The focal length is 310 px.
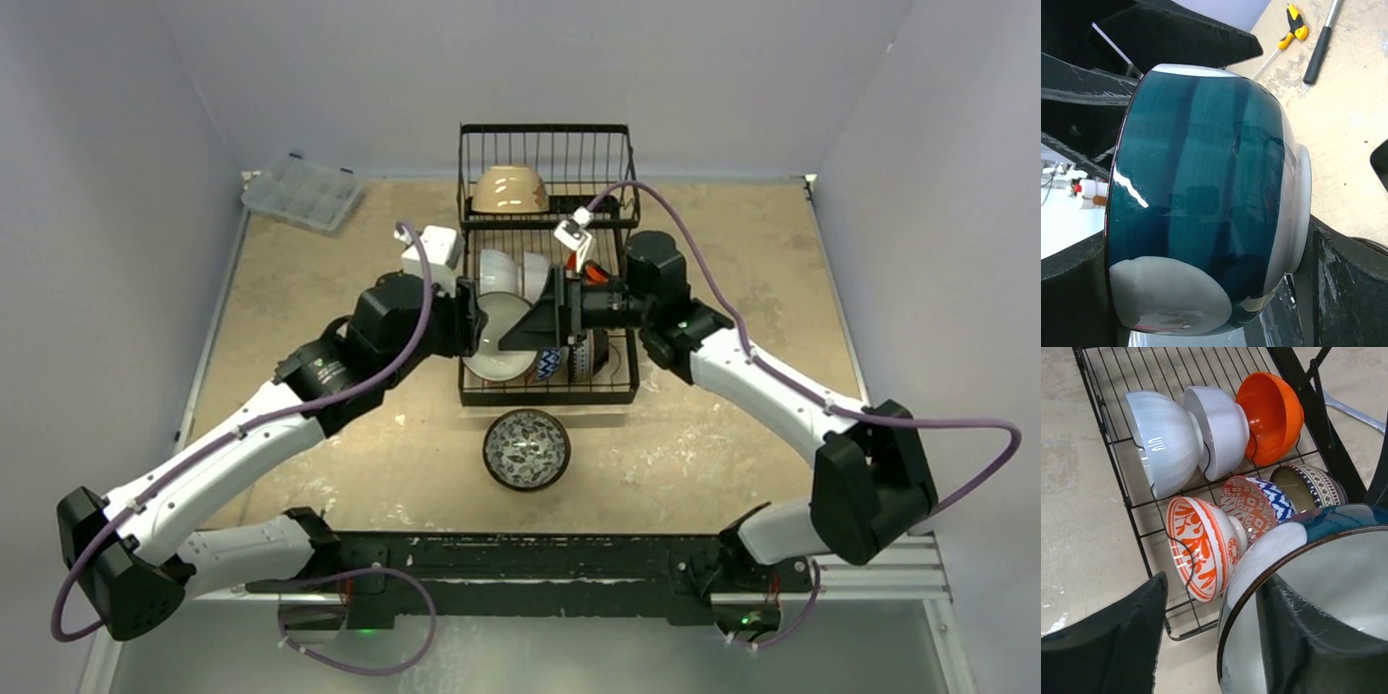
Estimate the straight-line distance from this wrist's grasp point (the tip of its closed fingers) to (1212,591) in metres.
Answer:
0.187

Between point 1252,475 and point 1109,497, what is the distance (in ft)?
0.618

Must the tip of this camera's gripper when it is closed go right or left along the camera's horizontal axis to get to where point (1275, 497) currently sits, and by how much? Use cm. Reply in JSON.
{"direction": "right", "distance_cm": 5.8}

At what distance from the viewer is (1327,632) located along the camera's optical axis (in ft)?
0.245

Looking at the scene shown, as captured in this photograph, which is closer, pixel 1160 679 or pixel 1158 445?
pixel 1158 445

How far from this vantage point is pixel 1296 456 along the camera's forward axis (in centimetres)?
43.2

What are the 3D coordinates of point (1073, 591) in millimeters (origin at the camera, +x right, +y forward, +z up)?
(-160, 362, -80)

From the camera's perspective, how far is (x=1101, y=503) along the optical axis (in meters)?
0.395

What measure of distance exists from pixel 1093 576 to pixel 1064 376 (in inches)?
11.00

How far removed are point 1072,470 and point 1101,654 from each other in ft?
1.244

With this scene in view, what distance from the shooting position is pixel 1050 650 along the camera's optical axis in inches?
2.11

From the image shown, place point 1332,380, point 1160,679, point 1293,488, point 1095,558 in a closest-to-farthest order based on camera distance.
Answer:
point 1293,488 < point 1160,679 < point 1095,558 < point 1332,380

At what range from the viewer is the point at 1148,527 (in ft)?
1.296

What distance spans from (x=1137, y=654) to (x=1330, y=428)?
15.22 inches

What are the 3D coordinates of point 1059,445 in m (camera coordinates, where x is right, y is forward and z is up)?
(-0.198, 0.409, 0.096)

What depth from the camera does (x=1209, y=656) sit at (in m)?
0.362

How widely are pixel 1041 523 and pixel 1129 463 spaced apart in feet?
0.417

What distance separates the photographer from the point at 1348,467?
15.46 inches

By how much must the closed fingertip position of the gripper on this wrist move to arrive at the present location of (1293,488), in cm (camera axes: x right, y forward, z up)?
(8.2, 17.4, 5.9)

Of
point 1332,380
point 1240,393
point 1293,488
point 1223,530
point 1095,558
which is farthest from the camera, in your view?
point 1332,380

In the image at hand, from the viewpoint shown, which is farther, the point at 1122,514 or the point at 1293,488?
the point at 1122,514

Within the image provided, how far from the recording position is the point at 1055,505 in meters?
0.387

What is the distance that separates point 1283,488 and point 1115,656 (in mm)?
282

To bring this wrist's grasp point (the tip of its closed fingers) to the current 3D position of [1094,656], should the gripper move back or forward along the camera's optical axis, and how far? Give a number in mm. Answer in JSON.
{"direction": "back", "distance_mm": 83}

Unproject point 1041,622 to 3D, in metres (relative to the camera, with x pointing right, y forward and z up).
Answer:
(-0.188, 0.348, -0.111)

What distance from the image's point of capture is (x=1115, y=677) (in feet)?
0.251

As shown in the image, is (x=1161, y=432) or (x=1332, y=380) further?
(x=1332, y=380)
